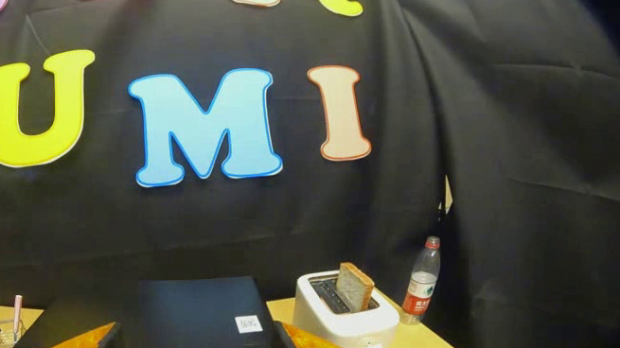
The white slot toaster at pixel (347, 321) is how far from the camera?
38.8 cm

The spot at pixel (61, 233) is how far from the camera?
49.9 cm

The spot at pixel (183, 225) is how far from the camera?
64.4 cm

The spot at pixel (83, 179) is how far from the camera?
53.0 cm

